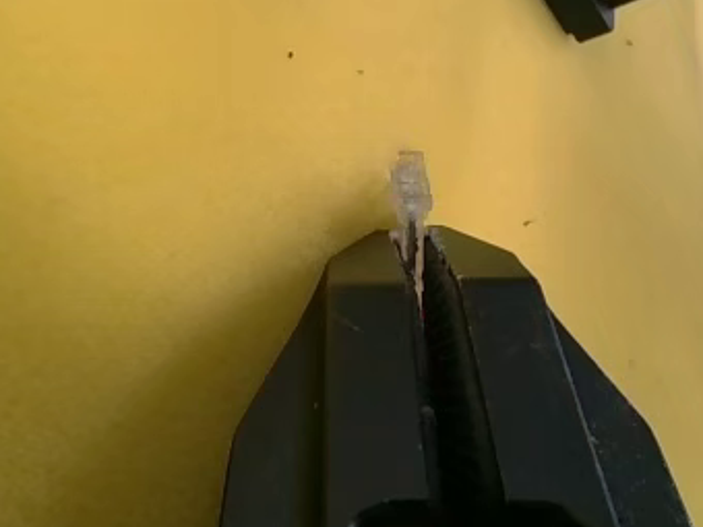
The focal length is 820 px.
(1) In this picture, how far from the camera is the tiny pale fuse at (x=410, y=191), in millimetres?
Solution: Maybe 107 millimetres.
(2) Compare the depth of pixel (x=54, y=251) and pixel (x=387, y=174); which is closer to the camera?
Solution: I'd say pixel (x=54, y=251).
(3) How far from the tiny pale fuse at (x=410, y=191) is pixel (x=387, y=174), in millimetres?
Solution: Roughly 7 millimetres in a straight line.
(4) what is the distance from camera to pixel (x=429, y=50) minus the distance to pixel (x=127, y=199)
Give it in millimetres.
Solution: 56 millimetres behind.
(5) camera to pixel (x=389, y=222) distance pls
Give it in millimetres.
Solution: Roughly 110 millimetres.
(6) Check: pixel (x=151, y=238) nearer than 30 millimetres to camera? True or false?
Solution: false
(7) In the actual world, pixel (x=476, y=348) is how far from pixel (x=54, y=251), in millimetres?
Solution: ~38 millimetres
